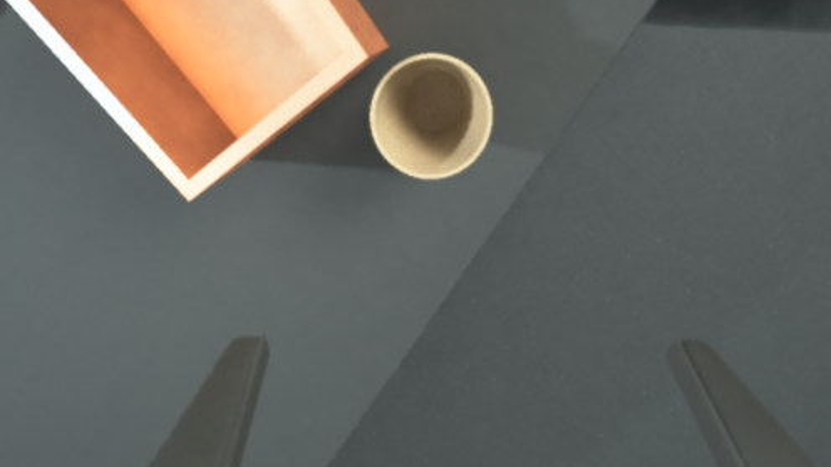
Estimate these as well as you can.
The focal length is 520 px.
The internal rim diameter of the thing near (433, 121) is 6.3 centimetres.
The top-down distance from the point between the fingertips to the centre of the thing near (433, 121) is 2.6 centimetres.
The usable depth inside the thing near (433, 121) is 7.1 centimetres.
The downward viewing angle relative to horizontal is 68 deg.
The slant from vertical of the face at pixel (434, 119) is 89 deg.
